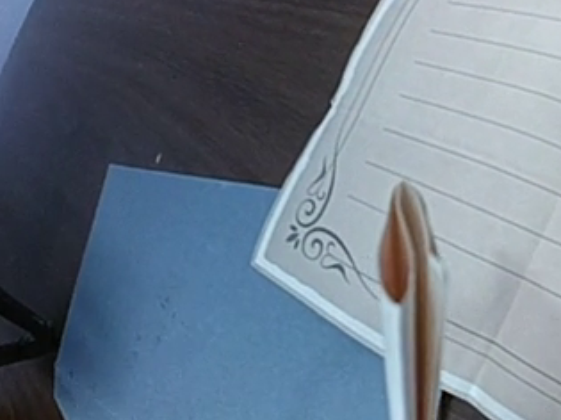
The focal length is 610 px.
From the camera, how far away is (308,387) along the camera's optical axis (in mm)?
190

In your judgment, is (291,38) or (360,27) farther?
(291,38)

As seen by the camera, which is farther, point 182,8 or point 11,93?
point 11,93

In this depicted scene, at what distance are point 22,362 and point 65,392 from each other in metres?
0.068

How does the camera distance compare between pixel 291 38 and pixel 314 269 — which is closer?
pixel 314 269

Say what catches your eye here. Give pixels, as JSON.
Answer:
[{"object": "folded white paper", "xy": [408, 333]}]

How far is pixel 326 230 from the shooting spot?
198 millimetres

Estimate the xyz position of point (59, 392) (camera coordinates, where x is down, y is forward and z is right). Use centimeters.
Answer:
(9.7, 30.9, -12.4)

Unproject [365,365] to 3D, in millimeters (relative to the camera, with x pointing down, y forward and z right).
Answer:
(47, 176, 25)

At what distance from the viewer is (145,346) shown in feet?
0.851

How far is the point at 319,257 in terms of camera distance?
0.197 metres

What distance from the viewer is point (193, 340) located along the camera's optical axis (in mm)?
236

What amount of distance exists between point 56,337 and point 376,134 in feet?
0.747

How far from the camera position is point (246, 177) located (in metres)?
0.237

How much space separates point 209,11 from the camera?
29.4 centimetres

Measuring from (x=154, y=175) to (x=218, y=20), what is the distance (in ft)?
0.263

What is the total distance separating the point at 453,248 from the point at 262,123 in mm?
103

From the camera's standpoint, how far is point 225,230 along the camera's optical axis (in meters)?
0.238
